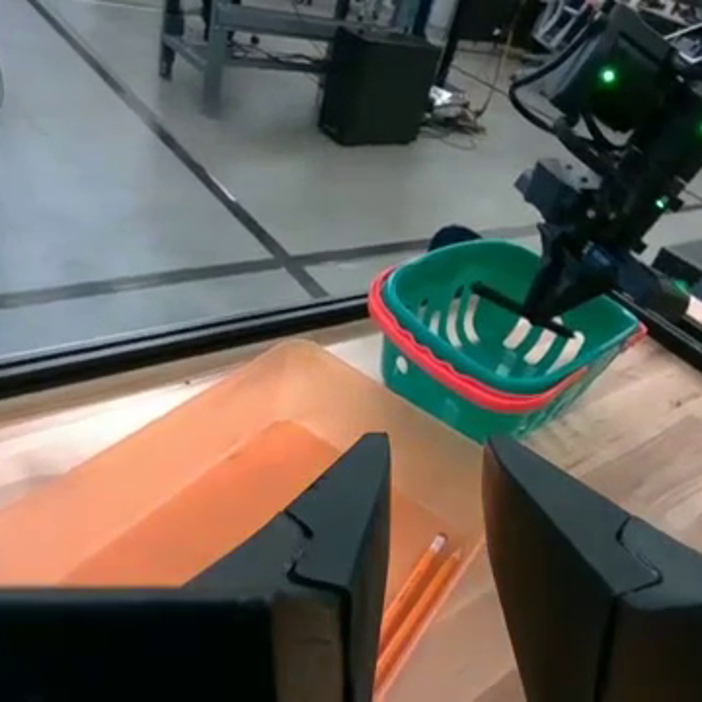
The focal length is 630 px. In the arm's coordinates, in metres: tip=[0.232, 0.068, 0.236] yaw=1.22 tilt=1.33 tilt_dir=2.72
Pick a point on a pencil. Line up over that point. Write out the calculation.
Pencil: pixel (412, 587)
Going straight down, the gripper lands: below the picture
Offset right in the picture ≈ 0.073 m
Offset up in the picture ≈ 0.158 m
Picture right, in the arm's axes = (cos(yaw), sin(yaw)) = (cos(1.22), sin(1.22)) = (0.344, 0.939)
Picture up, in the arm's axes = (-sin(yaw), cos(yaw)) = (-0.939, 0.344)
Move = offset right * picture right + offset up * picture up = 0.073 * (0.344, 0.939) + 0.158 * (-0.939, 0.344) = (-0.123, 0.123) m
Target = tip + move = (0.232, 0.068) + (-0.123, 0.123) = (0.109, 0.191) m
Length of the move = sqrt((-0.123)^2 + 0.123^2) = 0.174 m
Lined up to begin with (within 0.02 m)? 0.174 >= 0.02, so no
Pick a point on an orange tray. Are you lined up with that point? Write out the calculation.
Orange tray: pixel (170, 498)
Going straight down, the gripper lands: below the picture
Offset right in the picture ≈ -0.081 m
Offset up in the picture ≈ 0.193 m
Picture right, in the arm's axes = (cos(yaw), sin(yaw)) = (cos(1.22), sin(1.22)) = (0.344, 0.939)
Picture up, in the arm's axes = (-sin(yaw), cos(yaw)) = (-0.939, 0.344)
Move = offset right * picture right + offset up * picture up = -0.081 * (0.344, 0.939) + 0.193 * (-0.939, 0.344) = (-0.209, -0.010) m
Target = tip + move = (0.232, 0.068) + (-0.209, -0.010) = (0.023, 0.058) m
Length of the move = sqrt((-0.209)^2 + (-0.010)^2) = 0.209 m
Lined up (within 0.02 m)? 0.209 >= 0.02, so no
